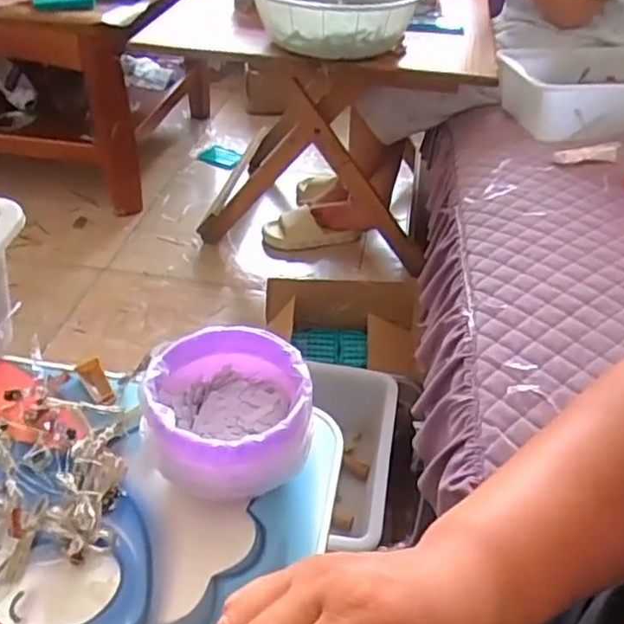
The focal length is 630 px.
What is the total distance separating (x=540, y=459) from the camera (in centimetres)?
32.5

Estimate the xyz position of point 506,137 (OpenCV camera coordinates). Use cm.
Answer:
(35.2, -31.6, 112.8)

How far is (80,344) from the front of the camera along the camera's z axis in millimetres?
1332

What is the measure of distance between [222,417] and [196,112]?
1971mm

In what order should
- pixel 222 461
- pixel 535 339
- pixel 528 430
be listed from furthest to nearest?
1. pixel 535 339
2. pixel 528 430
3. pixel 222 461

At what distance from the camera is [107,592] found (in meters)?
0.410

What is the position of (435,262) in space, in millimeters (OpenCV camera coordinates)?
(190, -76, 963)

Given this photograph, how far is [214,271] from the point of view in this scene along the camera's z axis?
1.521 metres

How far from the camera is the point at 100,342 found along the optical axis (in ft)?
4.394

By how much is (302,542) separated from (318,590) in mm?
220

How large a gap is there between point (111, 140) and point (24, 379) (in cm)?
117.6

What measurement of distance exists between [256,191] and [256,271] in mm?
195

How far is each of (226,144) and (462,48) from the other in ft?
3.345

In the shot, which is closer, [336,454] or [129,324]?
[336,454]

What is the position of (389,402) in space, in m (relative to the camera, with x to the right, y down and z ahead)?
(0.115, 0.132, 0.926)

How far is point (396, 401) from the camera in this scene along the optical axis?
3.031 ft

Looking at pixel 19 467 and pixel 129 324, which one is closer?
pixel 19 467

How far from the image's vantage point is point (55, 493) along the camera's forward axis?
44.6 centimetres

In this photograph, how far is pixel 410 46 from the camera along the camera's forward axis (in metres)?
1.222

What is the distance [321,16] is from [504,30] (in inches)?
18.63

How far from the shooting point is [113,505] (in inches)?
17.82

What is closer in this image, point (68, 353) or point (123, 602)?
point (123, 602)

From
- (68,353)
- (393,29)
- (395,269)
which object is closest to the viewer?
(393,29)
